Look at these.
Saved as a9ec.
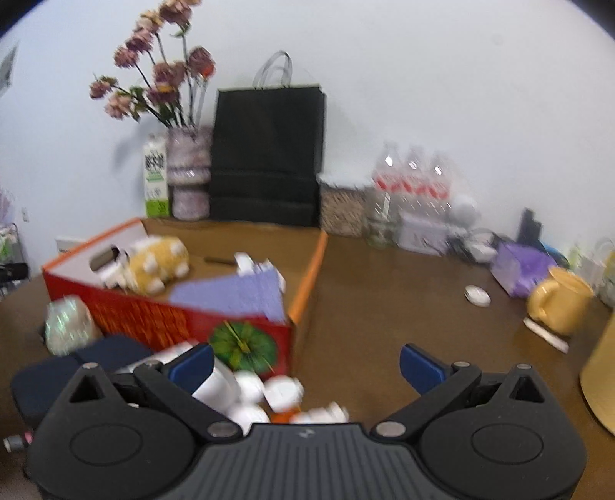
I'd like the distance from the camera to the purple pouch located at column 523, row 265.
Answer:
40.2 cm
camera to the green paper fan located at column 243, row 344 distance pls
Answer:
21.8 cm
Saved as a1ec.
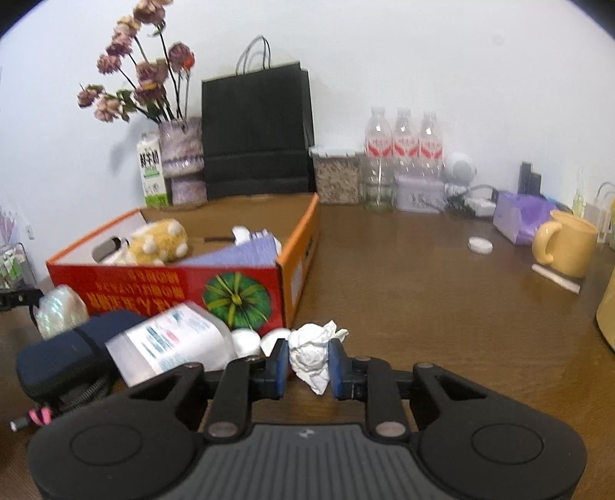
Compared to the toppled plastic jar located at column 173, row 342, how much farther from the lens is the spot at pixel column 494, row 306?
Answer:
8.2 cm
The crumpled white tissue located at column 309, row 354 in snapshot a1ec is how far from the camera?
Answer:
13.9 cm
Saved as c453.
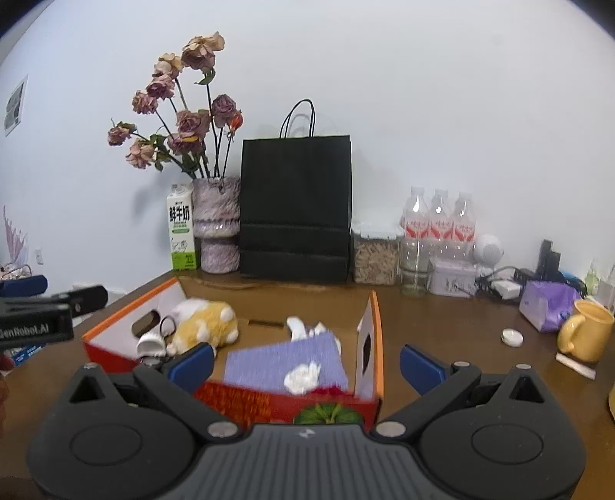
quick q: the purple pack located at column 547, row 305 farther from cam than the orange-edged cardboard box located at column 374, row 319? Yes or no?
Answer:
Yes
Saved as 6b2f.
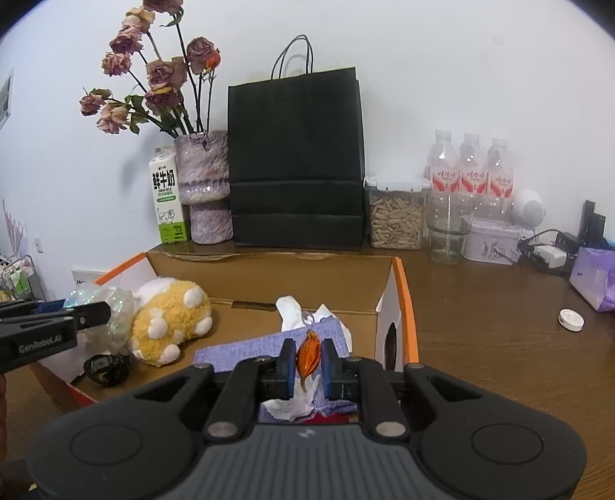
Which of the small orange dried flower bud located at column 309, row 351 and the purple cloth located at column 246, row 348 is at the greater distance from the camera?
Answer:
The purple cloth
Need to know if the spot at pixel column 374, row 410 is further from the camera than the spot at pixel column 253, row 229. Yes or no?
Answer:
No
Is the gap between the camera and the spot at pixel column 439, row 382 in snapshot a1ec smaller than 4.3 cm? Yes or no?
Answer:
No
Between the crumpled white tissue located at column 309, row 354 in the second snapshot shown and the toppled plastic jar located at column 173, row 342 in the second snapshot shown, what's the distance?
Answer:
10.0 cm
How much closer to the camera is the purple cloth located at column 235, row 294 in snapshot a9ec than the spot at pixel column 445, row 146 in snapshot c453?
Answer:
26.4 cm
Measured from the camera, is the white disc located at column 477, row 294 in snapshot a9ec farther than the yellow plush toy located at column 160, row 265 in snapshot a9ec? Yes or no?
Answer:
Yes
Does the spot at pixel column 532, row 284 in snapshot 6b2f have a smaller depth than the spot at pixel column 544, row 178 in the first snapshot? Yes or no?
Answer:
Yes
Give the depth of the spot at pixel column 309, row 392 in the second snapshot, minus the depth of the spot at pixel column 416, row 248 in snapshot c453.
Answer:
-40.9 cm
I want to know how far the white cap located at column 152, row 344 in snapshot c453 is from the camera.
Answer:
33.0 cm
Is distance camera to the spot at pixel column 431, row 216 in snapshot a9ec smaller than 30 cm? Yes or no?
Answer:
No
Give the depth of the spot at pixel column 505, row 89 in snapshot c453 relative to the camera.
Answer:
49.6 cm
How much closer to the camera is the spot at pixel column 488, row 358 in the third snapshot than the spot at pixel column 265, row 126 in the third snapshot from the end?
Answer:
20.8 cm
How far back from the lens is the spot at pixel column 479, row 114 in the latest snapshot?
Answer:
43.8 cm
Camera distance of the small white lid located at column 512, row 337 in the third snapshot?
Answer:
37.8 cm
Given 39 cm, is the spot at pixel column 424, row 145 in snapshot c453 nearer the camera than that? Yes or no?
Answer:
No
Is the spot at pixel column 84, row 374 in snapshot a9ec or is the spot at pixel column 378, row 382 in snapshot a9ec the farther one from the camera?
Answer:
The spot at pixel column 378, row 382 in snapshot a9ec
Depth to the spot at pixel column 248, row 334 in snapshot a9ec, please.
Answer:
21.2 cm
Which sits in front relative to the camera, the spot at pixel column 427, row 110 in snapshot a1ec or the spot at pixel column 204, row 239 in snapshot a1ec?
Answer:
The spot at pixel column 204, row 239 in snapshot a1ec
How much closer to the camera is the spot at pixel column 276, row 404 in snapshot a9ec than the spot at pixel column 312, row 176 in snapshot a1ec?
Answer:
40.1 cm
